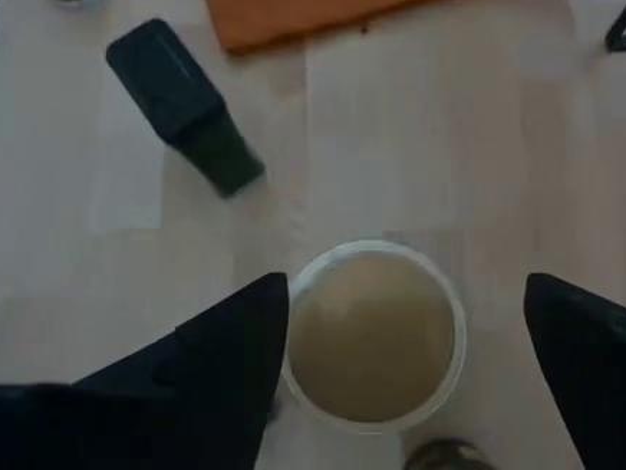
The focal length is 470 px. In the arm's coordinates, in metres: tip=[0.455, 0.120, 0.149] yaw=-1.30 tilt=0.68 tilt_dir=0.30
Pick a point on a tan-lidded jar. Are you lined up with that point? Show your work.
Tan-lidded jar: pixel (376, 332)
Where the gripper would land if lowered vertically: (400, 309)
Gap right in the picture ≈ -0.007 m
Gap up in the picture ≈ -0.006 m
Picture right, in the arm's axes = (cos(yaw), sin(yaw)) = (cos(-1.30), sin(-1.30)) = (0.267, -0.964)
Picture up, in the arm's axes = (-sin(yaw), cos(yaw)) = (0.964, 0.267)
Move = gap right × picture right + gap up × picture up = -0.007 × (0.267, -0.964) + (-0.006) × (0.964, 0.267) = (-0.008, 0.005) m
Target = tip + move = (0.455, 0.120) + (-0.008, 0.005) = (0.447, 0.125) m
Length of the move = √((-0.008)² + 0.005²) = 0.009 m
Lined up (within 0.02 m)? 0.009 < 0.02, so yes
